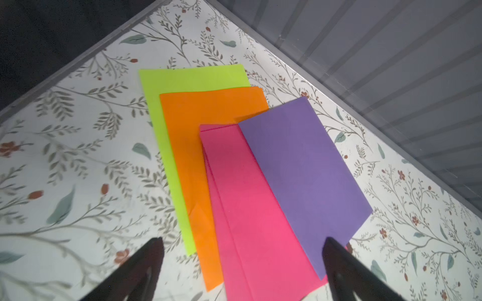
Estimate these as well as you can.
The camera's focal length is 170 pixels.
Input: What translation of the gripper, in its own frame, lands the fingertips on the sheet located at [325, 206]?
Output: Right 12.4cm, down 9.2cm and forward 12.3cm.
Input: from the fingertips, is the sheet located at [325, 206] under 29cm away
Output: Yes.
